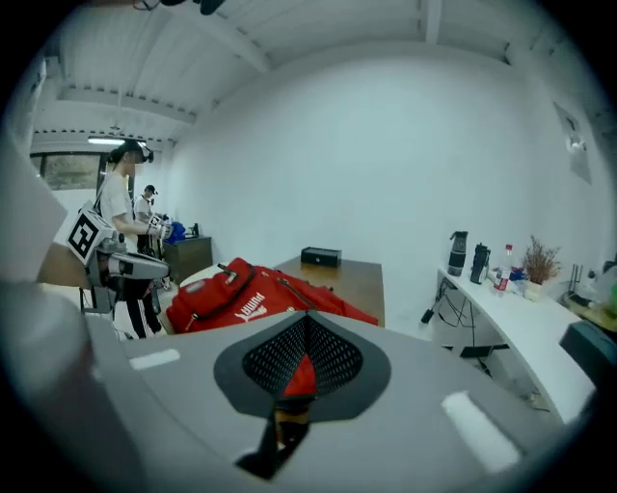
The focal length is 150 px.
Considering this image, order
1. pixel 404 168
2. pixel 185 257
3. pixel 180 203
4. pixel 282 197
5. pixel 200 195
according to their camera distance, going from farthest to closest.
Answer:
pixel 180 203 > pixel 200 195 > pixel 185 257 > pixel 282 197 > pixel 404 168

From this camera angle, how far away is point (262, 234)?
1313 millimetres

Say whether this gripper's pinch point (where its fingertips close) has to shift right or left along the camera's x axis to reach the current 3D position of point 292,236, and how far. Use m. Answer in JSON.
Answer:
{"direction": "left", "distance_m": 0.131}

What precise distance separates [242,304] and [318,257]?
62.3 cm

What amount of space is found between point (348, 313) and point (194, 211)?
2487 mm

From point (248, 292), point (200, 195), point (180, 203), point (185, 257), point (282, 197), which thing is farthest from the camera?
point (180, 203)

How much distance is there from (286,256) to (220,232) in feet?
3.295

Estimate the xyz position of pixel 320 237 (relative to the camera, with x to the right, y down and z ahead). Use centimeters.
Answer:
(8.2, -4.5, 107.6)

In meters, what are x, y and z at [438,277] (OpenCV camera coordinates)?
(0.835, 0.224, 0.753)

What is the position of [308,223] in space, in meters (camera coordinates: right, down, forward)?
(-0.004, -0.148, 1.098)

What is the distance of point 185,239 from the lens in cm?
150.1

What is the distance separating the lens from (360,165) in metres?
0.876

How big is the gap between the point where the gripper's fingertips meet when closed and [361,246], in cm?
92.3

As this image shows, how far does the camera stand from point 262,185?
123.2 centimetres

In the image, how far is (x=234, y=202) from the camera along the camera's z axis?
1.425m

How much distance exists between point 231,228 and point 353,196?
129.7cm

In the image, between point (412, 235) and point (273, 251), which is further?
point (273, 251)

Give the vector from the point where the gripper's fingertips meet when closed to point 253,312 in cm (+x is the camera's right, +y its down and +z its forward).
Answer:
(-11.3, 9.4, 17.5)

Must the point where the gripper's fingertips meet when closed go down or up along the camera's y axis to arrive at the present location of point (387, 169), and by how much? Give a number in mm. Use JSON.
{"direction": "up", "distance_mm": 523}

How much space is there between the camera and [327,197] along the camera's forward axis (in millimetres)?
1009

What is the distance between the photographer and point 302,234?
1.136 metres

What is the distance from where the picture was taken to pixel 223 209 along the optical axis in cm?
153.1

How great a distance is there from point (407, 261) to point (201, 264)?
2.194 metres

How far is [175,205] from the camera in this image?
217.9 centimetres

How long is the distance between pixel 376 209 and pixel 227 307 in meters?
0.931

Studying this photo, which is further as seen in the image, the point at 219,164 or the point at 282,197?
the point at 219,164
